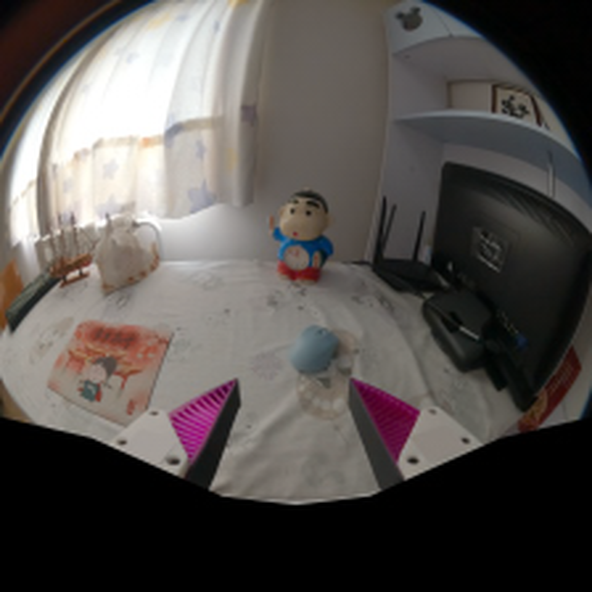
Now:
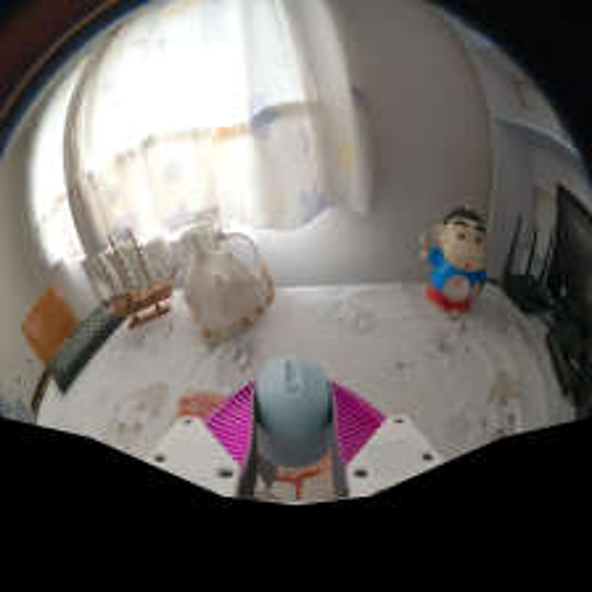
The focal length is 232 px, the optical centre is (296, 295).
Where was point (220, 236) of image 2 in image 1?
[134, 224]
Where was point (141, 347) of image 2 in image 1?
[64, 298]
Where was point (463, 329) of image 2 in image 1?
[302, 292]
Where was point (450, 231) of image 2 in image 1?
[288, 209]
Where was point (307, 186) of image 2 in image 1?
[196, 184]
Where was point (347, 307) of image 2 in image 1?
[205, 274]
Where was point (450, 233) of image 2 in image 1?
[285, 210]
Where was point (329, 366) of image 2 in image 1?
[173, 307]
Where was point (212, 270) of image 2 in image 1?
[112, 237]
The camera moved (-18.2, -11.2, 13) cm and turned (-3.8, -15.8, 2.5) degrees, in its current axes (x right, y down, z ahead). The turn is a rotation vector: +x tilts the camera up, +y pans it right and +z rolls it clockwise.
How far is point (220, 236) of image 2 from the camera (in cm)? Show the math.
In image 1: (134, 224)
Lens distortion: too large to triangulate
Depth by eye ≈ 69.0 cm
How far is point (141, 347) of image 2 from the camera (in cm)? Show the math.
In image 1: (64, 298)
Lens distortion: too large to triangulate
Depth by eye ≈ 41.4 cm
